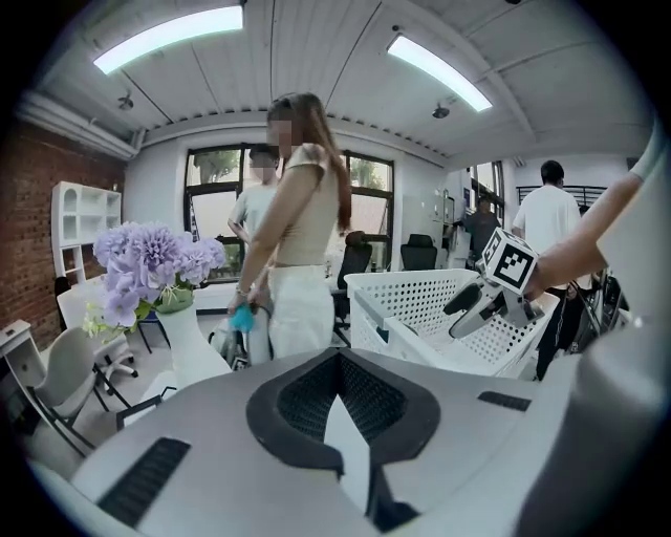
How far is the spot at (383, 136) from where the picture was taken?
2.090 m.

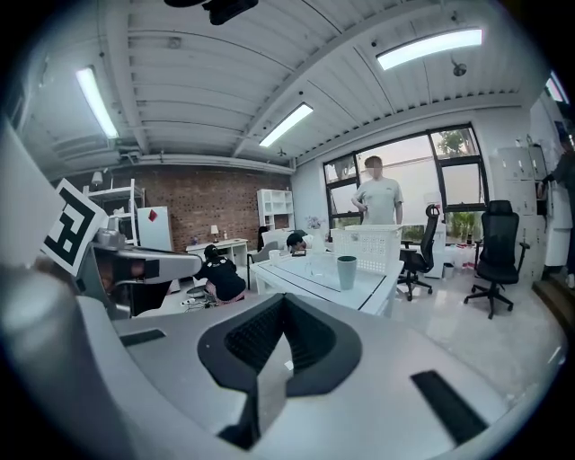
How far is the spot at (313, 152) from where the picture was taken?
3.366 m.

